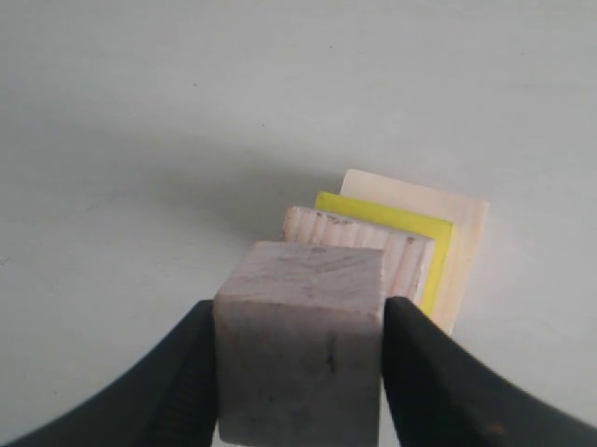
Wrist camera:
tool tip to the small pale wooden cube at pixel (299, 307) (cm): 2.5
